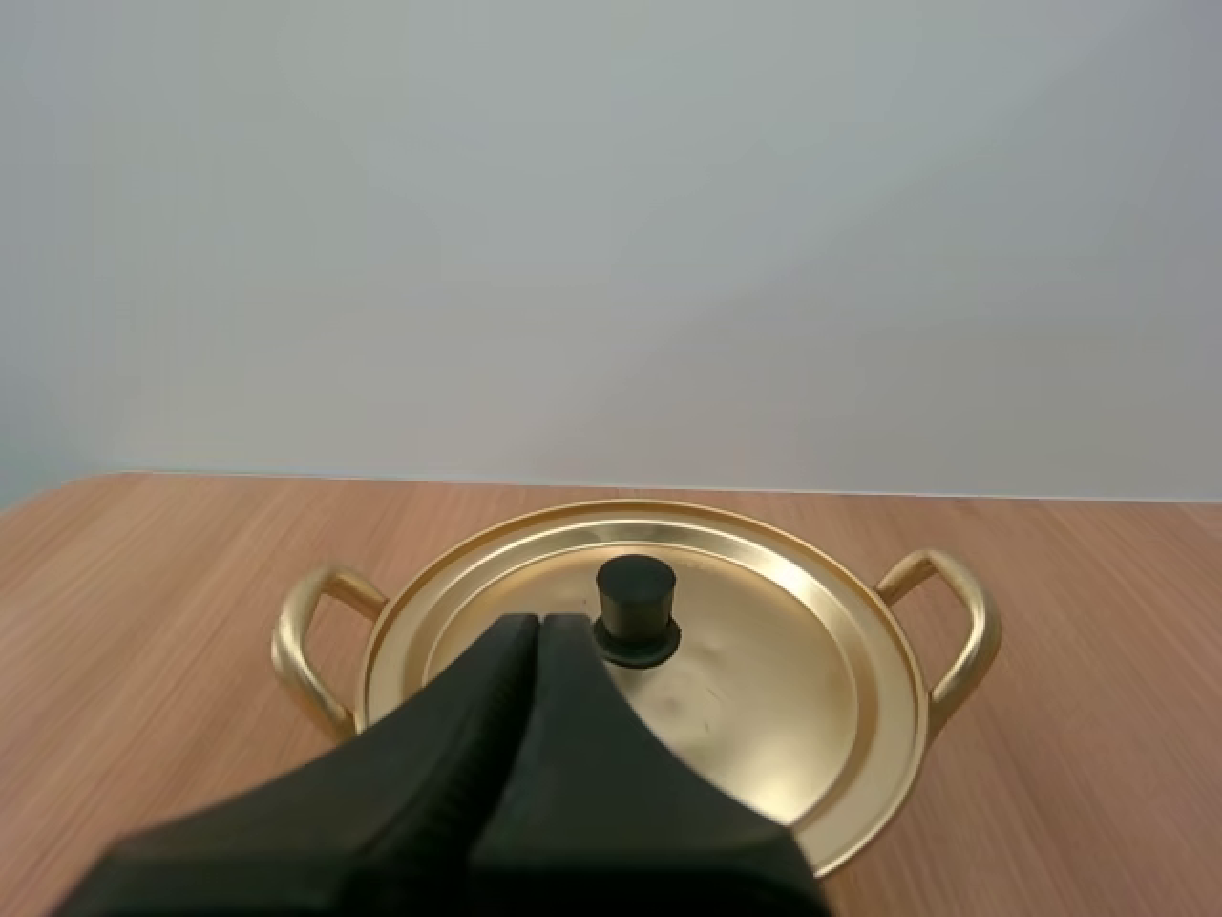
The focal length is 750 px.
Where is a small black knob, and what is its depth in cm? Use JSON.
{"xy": [634, 631], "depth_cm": 21.9}
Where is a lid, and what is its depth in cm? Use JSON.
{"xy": [787, 696], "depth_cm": 21.8}
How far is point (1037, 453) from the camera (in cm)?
43.4
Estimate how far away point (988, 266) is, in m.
0.380
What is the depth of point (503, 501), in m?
0.431
